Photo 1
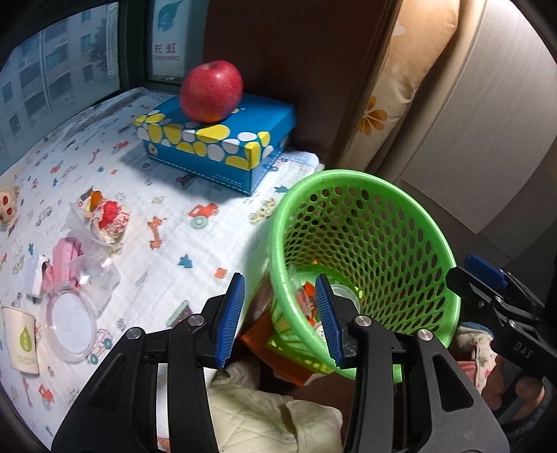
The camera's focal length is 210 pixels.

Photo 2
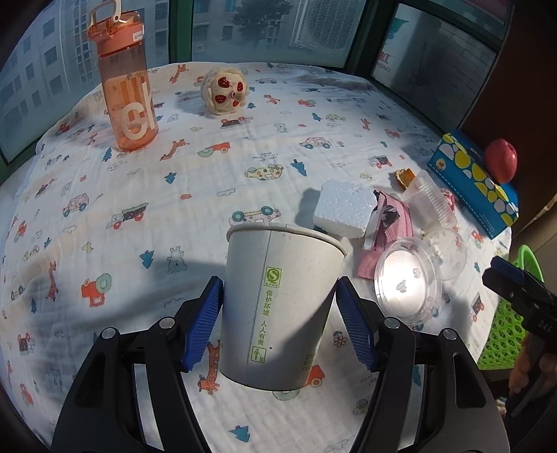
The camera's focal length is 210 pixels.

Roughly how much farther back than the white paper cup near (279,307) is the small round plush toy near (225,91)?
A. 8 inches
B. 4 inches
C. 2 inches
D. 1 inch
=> A.
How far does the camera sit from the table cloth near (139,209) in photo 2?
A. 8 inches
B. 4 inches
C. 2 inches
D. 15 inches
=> A.
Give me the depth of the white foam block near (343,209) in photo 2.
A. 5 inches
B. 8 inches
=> B.
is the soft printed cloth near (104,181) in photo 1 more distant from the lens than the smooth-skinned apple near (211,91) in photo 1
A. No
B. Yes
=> B.
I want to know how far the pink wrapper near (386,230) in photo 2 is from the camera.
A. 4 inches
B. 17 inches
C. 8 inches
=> C.
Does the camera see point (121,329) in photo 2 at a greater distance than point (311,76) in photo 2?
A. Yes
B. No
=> B.
